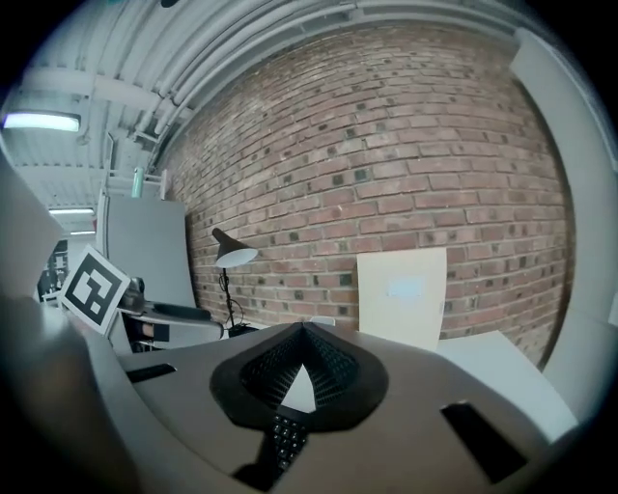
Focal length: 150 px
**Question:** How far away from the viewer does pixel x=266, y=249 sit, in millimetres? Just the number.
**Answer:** 620

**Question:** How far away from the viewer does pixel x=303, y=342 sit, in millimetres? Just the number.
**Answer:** 101

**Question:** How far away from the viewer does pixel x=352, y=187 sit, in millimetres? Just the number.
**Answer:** 463

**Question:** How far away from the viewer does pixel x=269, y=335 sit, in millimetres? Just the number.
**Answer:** 88

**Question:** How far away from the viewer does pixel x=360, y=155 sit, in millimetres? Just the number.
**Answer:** 438

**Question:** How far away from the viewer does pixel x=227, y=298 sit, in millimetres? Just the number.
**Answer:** 578

